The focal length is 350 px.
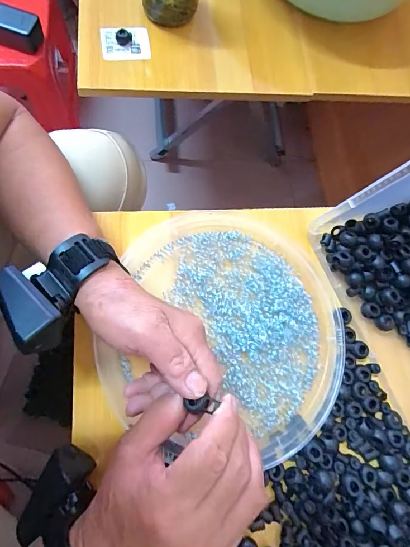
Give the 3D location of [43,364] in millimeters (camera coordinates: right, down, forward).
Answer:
(-340, 182, 736)

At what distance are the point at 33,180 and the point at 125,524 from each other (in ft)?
0.84

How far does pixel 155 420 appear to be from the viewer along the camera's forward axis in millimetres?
243

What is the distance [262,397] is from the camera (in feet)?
1.14

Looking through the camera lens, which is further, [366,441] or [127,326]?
[366,441]

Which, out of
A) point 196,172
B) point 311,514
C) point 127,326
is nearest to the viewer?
point 127,326

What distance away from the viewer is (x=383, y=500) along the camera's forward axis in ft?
1.14

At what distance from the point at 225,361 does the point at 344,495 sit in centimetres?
15.2

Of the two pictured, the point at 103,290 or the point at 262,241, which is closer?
the point at 103,290

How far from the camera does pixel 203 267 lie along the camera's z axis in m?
0.36

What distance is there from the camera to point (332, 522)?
32.8 centimetres

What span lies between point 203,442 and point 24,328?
139 millimetres

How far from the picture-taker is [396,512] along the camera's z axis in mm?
342

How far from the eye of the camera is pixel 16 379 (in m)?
0.72

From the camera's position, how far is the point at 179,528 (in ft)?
0.67

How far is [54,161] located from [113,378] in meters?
0.21

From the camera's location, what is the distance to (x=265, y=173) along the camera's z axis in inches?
39.38

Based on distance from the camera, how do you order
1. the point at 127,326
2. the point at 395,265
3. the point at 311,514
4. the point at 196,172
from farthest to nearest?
the point at 196,172 > the point at 395,265 > the point at 311,514 > the point at 127,326

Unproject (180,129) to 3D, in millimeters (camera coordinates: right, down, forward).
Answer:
(-60, -344, 786)

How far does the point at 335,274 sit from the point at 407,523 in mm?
225

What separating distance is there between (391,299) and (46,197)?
0.35 m

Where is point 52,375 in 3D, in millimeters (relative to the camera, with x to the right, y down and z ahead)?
(-323, 205, 742)

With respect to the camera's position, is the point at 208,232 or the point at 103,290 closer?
the point at 103,290
